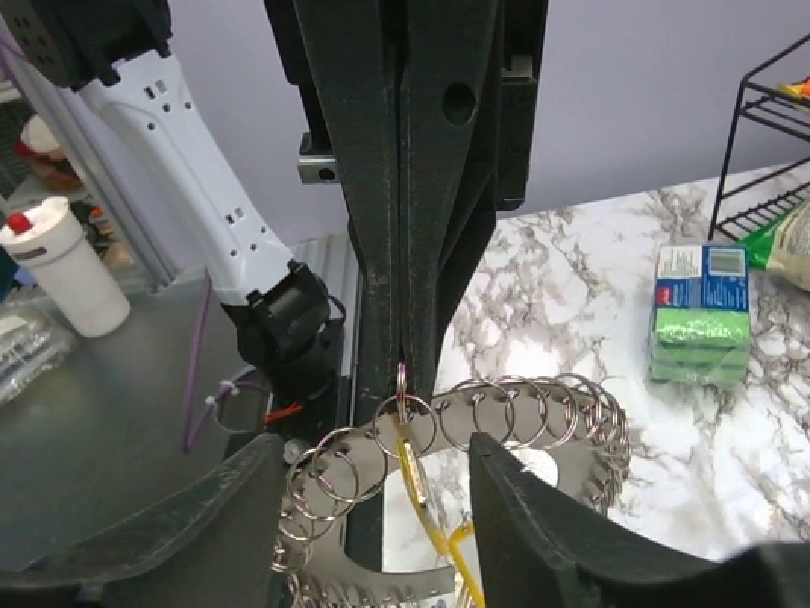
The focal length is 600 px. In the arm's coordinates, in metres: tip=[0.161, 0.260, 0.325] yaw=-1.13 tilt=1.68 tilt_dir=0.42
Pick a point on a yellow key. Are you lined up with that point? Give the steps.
Yellow key: at (417, 482)
Spot straight below the gripper: (419, 568)
Offset right in the picture ~ 0.008 m
Offset up in the picture ~ 0.003 m
Picture right, in the arm's axes = (cos(yaw), sin(yaw)) = (cos(-1.13), sin(-1.13)) = (0.427, -0.904)
Picture up, in the arm's axes = (-sin(yaw), cos(yaw)) = (0.904, 0.427)
Move = offset right * picture right + offset up * picture up = 0.008 * (0.427, -0.904) + 0.003 * (0.904, 0.427) = (0.006, -0.006) m
Goal = tip + move = (0.161, 0.260) + (0.006, -0.006) = (0.167, 0.254) m
Length of the move = sqrt(0.006**2 + (-0.006)**2) = 0.008 m
Lined up (within 0.02 m)? 0.008 < 0.02, so yes
